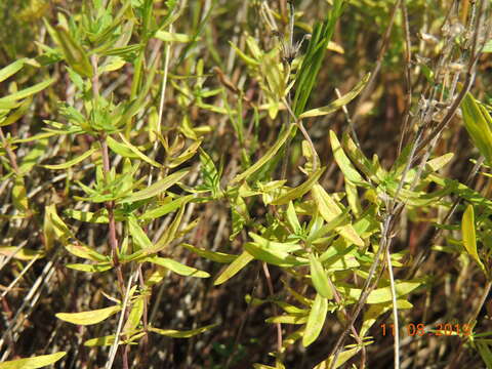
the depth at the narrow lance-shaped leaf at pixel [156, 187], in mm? 255 millimetres.
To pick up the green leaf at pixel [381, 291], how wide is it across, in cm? 0.5 centimetres.
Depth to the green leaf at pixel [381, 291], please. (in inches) 10.6 inches.
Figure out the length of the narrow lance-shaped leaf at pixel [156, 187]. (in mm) 23 millimetres.
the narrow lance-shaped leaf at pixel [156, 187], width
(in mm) 3 millimetres.
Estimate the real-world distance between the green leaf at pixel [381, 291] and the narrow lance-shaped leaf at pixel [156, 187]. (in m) 0.082 metres.
